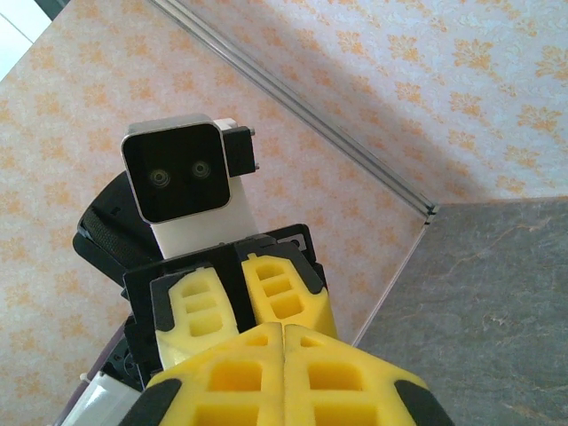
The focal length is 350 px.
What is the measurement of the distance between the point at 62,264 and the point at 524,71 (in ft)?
2.827

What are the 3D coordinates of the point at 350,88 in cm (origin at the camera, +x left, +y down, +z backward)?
(-11.8, -23.1, -65.5)

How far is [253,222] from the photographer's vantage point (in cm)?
18.5

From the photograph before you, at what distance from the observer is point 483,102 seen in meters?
0.482

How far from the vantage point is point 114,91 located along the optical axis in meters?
0.747

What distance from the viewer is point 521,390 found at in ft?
1.382

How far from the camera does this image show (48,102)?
2.358 feet

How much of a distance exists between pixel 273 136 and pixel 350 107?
0.196m

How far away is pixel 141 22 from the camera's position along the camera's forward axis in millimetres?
757

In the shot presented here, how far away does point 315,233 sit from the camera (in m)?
0.845

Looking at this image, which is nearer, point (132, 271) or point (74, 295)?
point (132, 271)

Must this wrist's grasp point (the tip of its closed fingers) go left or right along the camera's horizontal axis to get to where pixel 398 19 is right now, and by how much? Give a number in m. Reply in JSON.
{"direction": "right", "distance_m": 0.144}

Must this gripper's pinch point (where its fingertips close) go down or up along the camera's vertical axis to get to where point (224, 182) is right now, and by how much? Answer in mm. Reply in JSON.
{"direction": "up", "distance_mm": 48}

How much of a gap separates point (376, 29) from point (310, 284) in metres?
0.465

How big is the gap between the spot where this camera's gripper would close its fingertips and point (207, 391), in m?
0.036

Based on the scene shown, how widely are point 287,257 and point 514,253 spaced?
1.796 ft

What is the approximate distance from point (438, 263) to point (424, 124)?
28.0cm

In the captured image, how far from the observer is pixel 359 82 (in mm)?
618

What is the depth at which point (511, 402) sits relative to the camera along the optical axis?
42.2cm

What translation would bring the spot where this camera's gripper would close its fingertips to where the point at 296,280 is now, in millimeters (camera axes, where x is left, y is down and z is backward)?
(-3, -8, -41)

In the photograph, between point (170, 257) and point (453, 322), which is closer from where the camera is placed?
point (170, 257)

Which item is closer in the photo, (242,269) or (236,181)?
(242,269)

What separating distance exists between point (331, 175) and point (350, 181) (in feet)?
0.167

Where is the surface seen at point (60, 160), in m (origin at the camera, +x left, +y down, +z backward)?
(0.478, -0.105, -0.724)

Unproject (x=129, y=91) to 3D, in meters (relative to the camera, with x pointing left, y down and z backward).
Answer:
(0.346, -0.258, -0.753)

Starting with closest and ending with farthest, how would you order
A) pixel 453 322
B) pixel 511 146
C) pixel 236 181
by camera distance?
pixel 236 181
pixel 511 146
pixel 453 322

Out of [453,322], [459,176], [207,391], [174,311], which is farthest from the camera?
[459,176]
